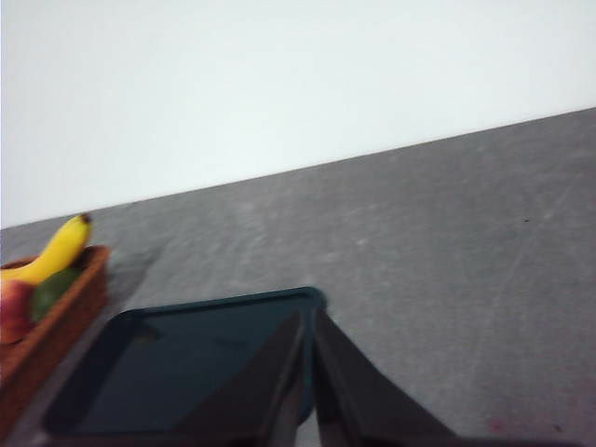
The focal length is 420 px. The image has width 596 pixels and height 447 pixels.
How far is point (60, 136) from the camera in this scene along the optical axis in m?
0.80

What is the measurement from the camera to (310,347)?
386 mm

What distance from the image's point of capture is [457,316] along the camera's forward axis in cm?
37.9

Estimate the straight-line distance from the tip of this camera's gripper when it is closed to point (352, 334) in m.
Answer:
0.28

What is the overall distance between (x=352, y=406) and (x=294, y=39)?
66.9 cm

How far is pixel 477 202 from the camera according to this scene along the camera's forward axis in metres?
0.53

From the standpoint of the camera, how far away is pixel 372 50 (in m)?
0.66

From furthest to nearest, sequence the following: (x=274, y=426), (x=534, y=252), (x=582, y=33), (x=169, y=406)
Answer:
(x=582, y=33), (x=534, y=252), (x=169, y=406), (x=274, y=426)

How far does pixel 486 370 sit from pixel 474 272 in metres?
0.12

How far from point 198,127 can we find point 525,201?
0.54 meters

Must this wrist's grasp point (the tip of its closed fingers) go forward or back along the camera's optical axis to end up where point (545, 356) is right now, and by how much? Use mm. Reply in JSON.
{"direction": "forward", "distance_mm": 200}

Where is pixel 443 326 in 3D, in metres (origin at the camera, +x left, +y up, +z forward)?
(-0.123, -0.093, 0.374)

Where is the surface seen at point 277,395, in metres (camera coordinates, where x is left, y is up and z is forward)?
(0.005, -0.032, 0.077)

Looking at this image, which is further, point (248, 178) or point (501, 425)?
point (248, 178)

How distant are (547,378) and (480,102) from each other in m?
0.49

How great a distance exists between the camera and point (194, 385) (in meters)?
0.39

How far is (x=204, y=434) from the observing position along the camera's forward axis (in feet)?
0.22

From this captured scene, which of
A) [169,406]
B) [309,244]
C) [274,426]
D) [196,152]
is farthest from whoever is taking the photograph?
[196,152]

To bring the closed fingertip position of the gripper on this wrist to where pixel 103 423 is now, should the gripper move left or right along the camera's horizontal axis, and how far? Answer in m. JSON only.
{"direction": "left", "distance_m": 0.182}

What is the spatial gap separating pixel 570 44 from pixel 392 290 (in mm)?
487

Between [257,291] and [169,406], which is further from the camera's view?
[257,291]

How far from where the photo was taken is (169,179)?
2.673 ft

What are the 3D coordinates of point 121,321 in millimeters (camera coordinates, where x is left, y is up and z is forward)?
(219, -119, 504)

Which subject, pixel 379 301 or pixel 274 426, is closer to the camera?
pixel 274 426

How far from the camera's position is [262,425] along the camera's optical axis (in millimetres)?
69

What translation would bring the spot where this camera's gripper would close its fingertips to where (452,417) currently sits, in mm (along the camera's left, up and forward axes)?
(-104, -110, 178)

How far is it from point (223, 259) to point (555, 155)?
47.2cm
